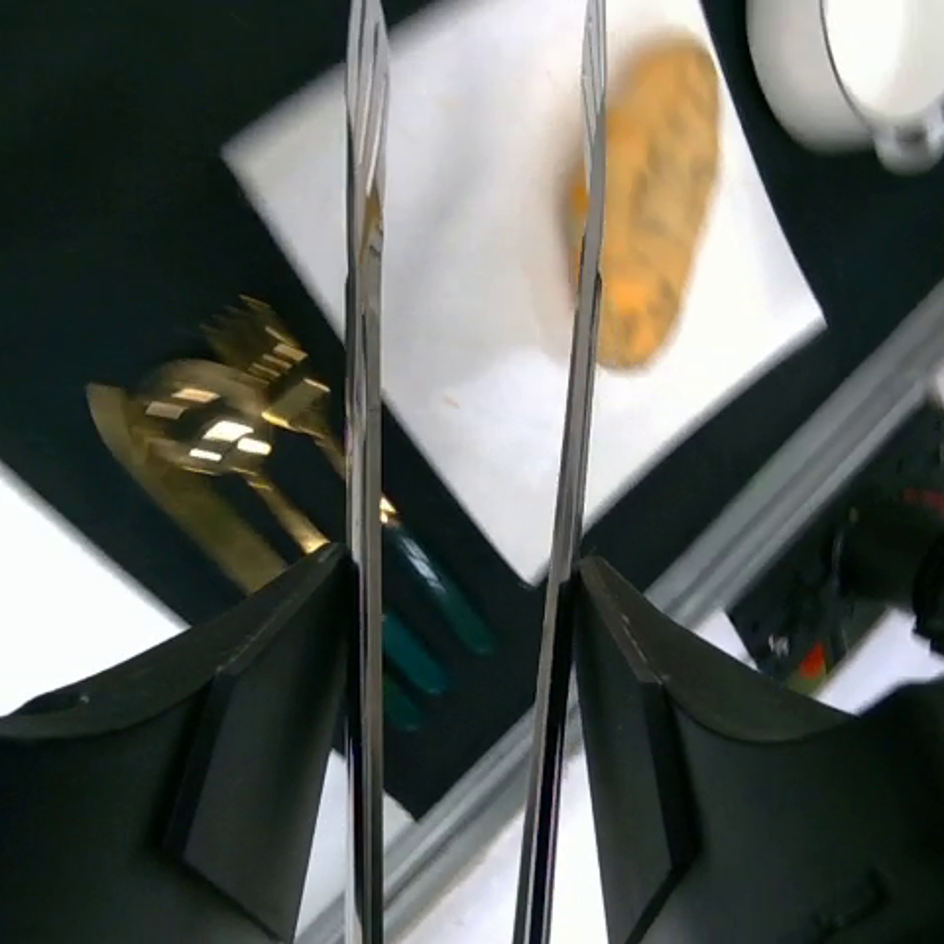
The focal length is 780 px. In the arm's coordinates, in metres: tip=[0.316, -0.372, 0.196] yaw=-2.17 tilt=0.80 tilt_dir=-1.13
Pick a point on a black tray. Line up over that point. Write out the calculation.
Black tray: at (59, 225)
Spot straight below the gripper: (269, 437)
Error right in the picture ≈ -0.064 m
Error up in the picture ≈ 0.075 m
Picture right, in the arm's axes = (cos(yaw), sin(yaw)) = (cos(-2.17), sin(-2.17)) = (-0.564, -0.826)
Picture up, in the arm's axes = (-sin(yaw), cos(yaw)) = (0.826, -0.564)
Move = error right · picture right + error up · picture up = -0.064 · (-0.564, -0.826) + 0.075 · (0.826, -0.564) = (0.098, 0.011) m
Target = tip + move = (0.316, -0.372) + (0.098, 0.011) = (0.414, -0.361) m
Length of the move = √(0.098² + 0.011²) = 0.099 m
Already lined up (within 0.02 m)? 0.099 ≥ 0.02, so no
